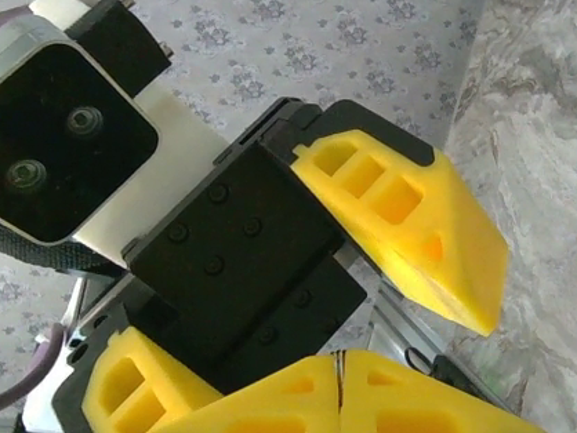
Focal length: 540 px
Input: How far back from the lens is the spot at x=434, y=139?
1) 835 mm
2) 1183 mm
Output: 1)
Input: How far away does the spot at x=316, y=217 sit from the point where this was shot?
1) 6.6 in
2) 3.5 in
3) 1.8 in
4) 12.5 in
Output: 1)
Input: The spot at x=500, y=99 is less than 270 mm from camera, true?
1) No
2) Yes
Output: 1)
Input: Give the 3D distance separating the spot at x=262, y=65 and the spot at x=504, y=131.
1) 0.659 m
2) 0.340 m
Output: 2)
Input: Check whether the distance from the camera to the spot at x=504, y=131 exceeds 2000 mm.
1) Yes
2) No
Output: 2)
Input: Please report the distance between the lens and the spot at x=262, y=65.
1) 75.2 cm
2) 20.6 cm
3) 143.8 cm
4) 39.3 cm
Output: 1)
